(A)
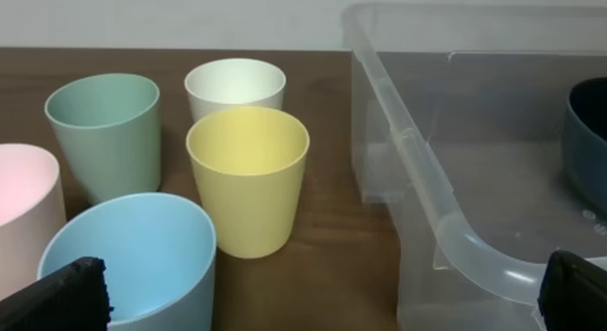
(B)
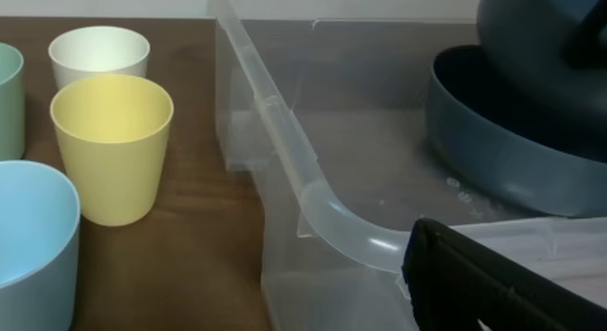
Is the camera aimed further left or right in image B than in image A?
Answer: right
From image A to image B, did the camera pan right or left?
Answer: right
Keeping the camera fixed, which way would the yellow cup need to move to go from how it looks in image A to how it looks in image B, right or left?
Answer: left
